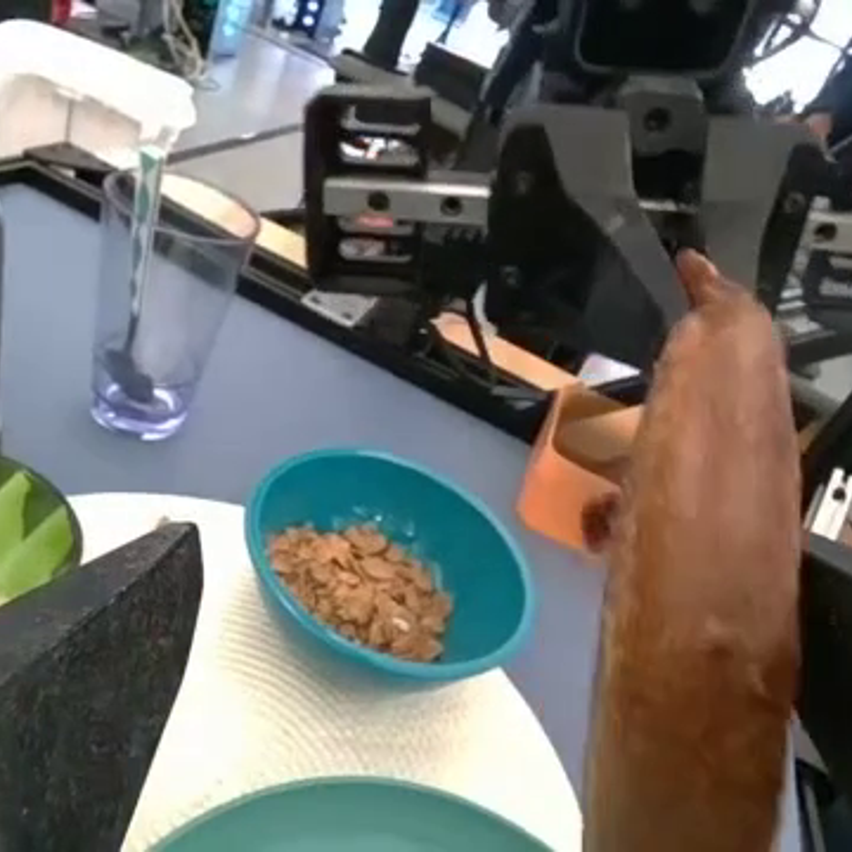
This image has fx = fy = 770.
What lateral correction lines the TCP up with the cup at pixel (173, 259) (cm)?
About 13.4 cm left, I think.
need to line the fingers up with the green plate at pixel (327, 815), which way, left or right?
The green plate? left.
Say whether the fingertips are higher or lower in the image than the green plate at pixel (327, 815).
In the image, the fingertips appear higher than the green plate at pixel (327, 815).
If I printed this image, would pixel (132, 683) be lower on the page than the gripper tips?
Yes.
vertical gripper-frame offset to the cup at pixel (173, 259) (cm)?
Shift 0.3 cm up to line up.
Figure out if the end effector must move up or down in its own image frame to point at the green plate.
Should be down.
